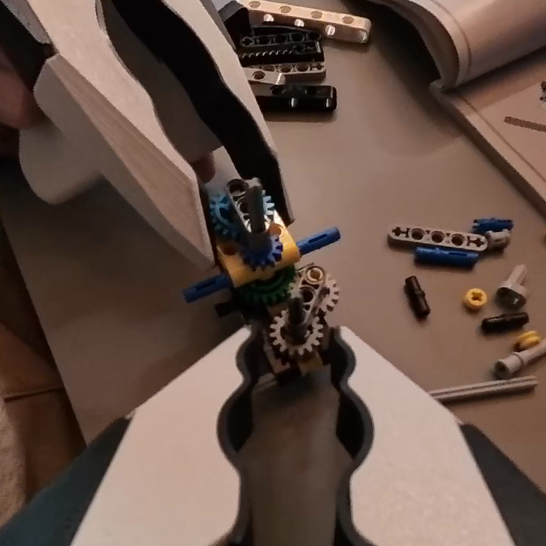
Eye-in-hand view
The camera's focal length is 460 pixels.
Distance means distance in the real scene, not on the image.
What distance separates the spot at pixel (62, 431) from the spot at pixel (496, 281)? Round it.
Roughly 18 cm.
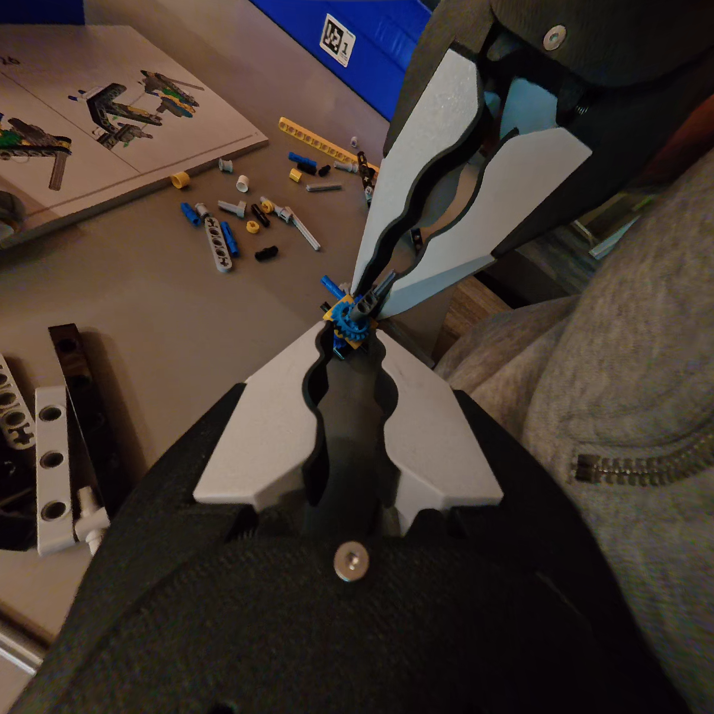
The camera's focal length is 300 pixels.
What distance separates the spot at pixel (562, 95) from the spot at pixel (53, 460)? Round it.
Roughly 21 cm.
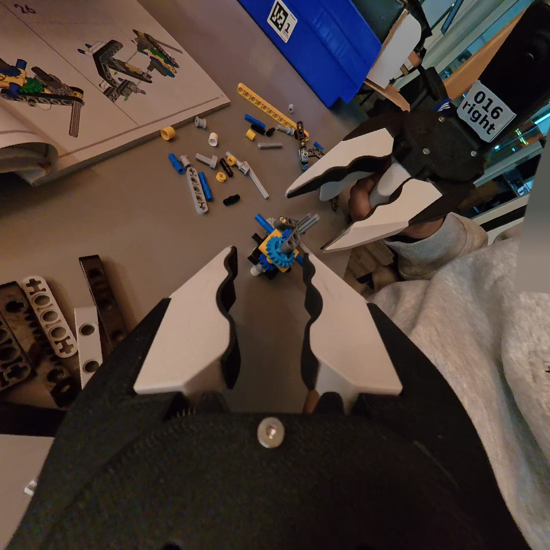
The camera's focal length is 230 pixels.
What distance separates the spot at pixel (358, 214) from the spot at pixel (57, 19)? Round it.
Roughly 27 cm.
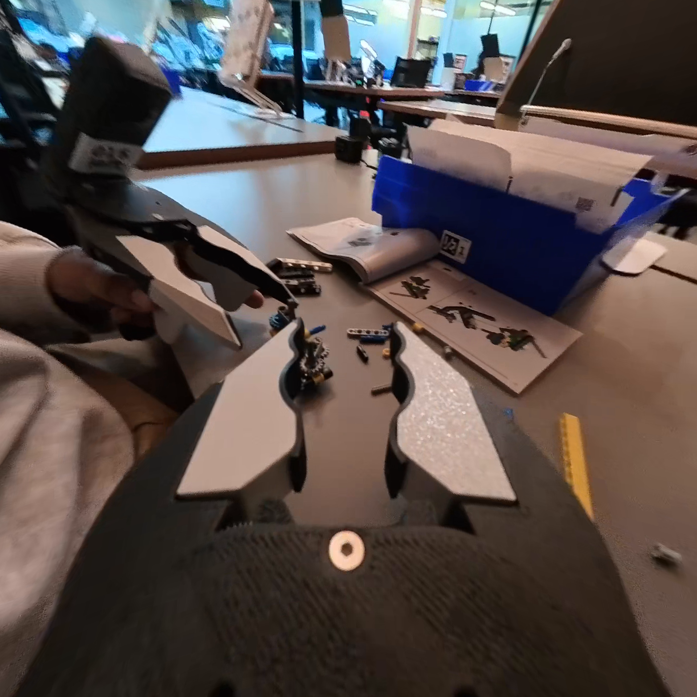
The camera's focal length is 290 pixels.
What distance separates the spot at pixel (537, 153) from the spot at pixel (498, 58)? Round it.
Roughly 469 cm.
